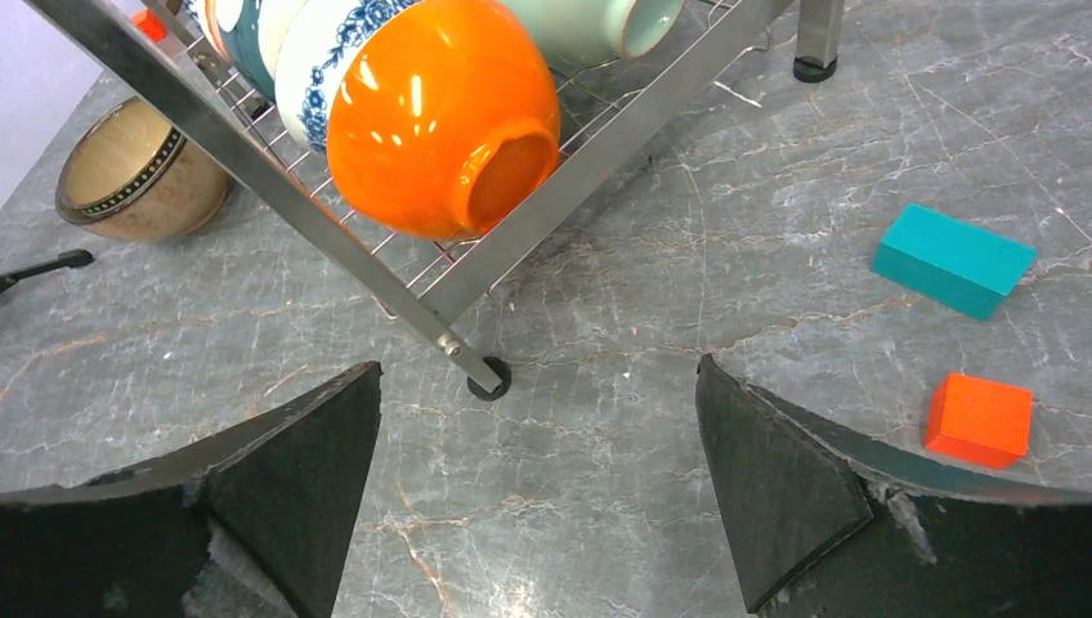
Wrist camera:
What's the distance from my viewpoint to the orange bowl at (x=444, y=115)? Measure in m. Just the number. 0.215
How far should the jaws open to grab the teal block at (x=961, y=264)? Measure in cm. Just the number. 3.5
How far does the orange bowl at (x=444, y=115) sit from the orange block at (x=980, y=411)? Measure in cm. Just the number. 22.8
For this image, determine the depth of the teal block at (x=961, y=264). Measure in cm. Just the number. 22.5
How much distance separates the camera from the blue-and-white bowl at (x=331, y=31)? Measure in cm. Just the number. 25.0
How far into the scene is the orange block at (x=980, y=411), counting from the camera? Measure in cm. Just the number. 20.1
